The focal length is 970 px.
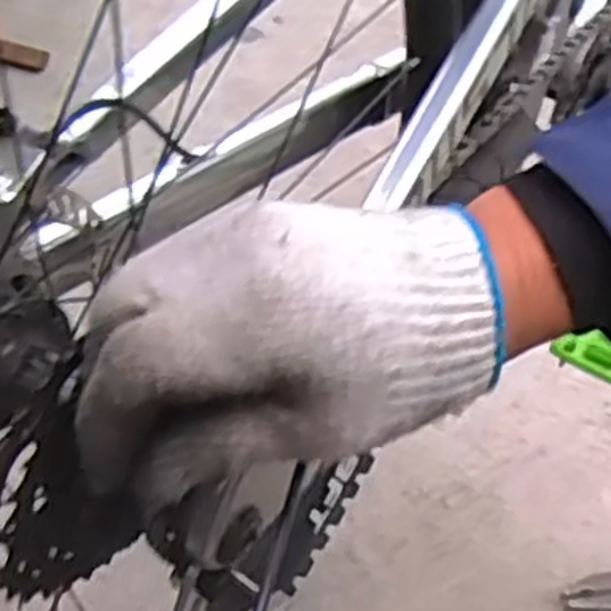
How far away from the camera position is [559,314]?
1.069ft

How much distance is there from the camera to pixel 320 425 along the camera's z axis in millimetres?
309

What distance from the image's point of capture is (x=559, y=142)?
33.0 cm

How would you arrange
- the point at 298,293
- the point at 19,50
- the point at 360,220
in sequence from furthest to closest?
the point at 19,50 > the point at 360,220 > the point at 298,293

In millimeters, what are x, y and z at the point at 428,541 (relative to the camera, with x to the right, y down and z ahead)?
(97, 186, 782)

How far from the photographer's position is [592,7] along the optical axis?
0.685 meters

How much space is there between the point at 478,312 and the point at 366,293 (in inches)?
1.60

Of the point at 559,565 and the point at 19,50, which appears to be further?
the point at 19,50

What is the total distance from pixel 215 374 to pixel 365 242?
0.212 ft

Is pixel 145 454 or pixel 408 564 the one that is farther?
pixel 408 564

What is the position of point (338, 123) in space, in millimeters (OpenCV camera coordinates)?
(20, -110, 580)

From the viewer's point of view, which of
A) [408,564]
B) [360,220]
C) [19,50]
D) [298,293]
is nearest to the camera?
[298,293]

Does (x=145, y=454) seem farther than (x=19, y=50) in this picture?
No

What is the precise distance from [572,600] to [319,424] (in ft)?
1.664

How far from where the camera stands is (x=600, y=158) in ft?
1.048

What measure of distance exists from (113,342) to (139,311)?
1.4 cm

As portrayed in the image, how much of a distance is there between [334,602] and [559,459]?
244 millimetres

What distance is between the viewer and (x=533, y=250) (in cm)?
32.3

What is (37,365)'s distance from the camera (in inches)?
16.29

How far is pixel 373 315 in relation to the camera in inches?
11.64

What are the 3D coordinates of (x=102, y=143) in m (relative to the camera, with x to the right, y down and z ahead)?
(-0.095, -0.076, 0.444)

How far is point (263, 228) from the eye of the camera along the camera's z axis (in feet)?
0.980

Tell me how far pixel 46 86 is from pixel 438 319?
0.908m
